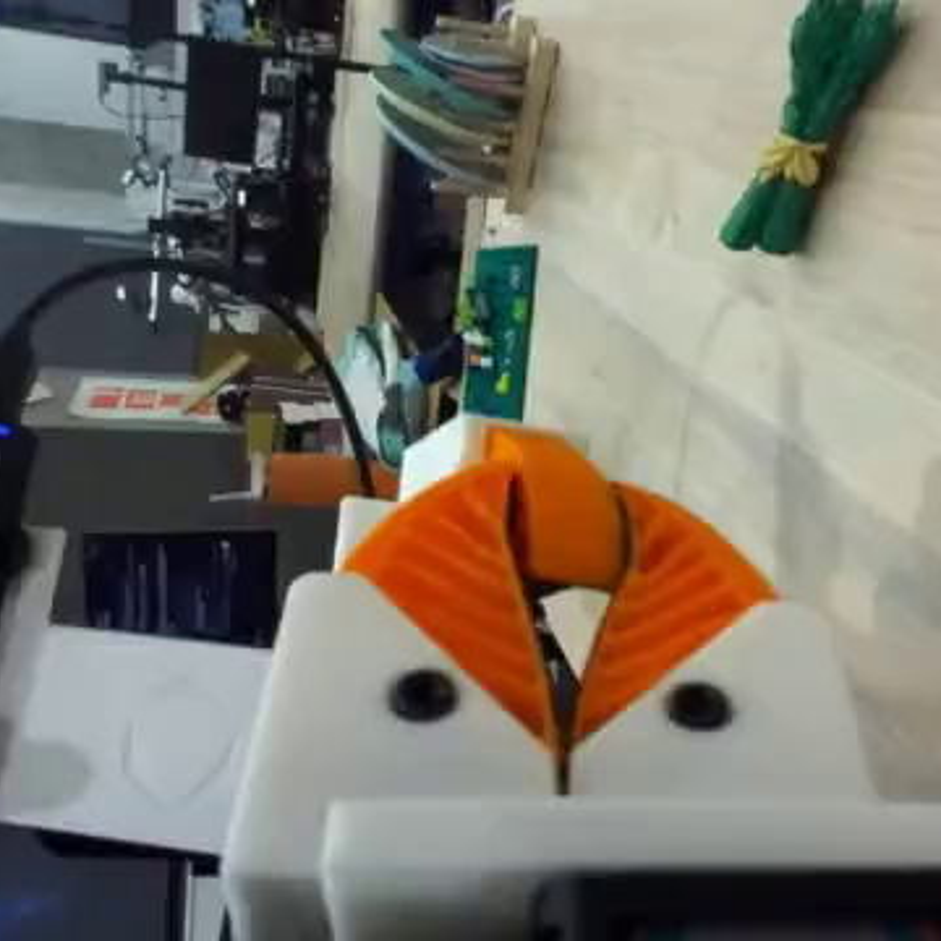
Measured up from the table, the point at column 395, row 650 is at 20.1 cm.
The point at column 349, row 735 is 20.8 cm above the table.
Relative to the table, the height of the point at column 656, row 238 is 0.0 cm.
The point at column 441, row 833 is 20.3 cm above the table.
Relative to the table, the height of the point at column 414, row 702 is 20.0 cm.
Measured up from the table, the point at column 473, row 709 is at 19.4 cm.
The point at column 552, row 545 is 17.2 cm above the table.
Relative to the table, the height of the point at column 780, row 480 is 0.0 cm.
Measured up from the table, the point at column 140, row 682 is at 23.5 cm.
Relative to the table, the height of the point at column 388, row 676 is 20.3 cm.
